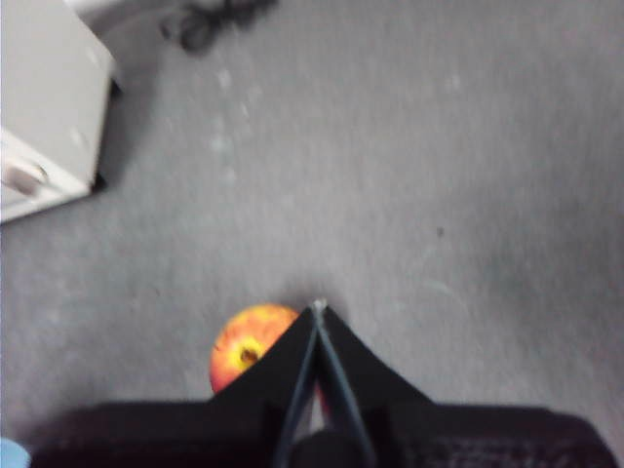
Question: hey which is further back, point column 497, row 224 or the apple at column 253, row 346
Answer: Point column 497, row 224

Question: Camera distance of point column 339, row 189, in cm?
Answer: 38.2 centimeters

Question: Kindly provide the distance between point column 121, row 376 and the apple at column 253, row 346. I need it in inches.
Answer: 6.3 inches

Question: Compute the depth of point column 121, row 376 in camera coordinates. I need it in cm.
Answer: 36.6 centimeters

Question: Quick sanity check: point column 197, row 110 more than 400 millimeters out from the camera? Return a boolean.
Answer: True

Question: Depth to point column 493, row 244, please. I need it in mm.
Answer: 322 millimeters

